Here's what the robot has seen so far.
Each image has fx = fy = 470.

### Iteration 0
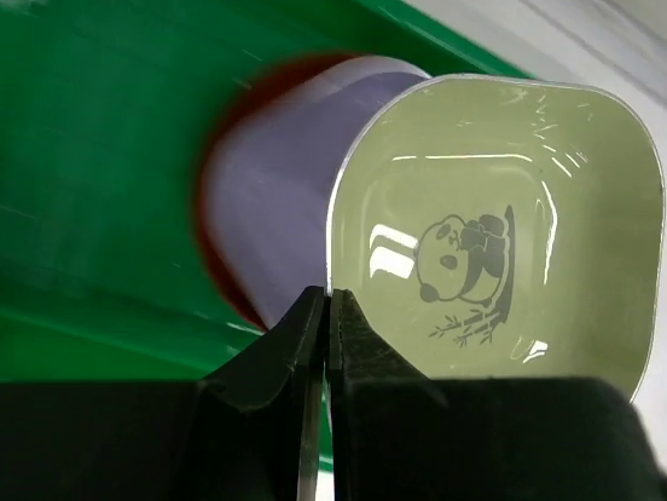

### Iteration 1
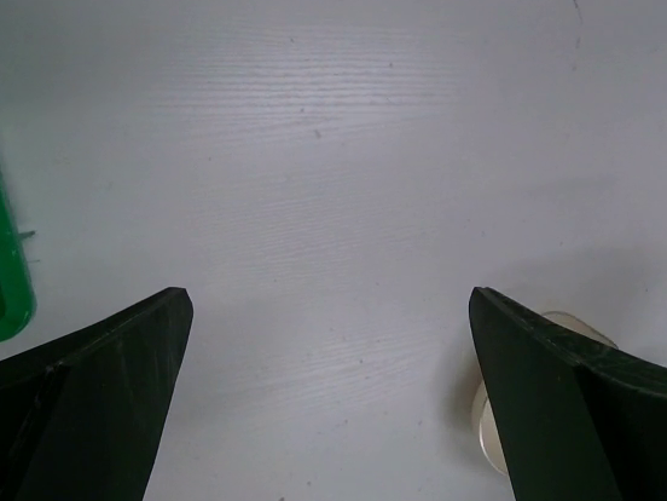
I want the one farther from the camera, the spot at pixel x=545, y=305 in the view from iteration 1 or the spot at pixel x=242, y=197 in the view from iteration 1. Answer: The spot at pixel x=545, y=305 in the view from iteration 1 is further away.
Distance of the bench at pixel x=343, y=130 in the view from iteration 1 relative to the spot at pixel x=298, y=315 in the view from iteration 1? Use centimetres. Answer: approx 14.0 cm
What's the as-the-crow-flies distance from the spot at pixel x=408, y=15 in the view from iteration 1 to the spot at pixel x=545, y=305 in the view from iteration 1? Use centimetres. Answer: I get 27.5 cm.
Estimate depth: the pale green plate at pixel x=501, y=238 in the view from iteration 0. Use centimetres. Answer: Estimated at 19.7 cm.
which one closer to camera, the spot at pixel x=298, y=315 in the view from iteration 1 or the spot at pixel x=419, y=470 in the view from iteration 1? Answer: Pretty sure it's the spot at pixel x=298, y=315 in the view from iteration 1.
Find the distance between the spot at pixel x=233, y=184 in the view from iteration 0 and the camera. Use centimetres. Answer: Looks like 25.5 cm.
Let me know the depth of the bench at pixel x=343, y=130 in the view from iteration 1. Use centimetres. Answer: Somewhere near 34.5 cm.
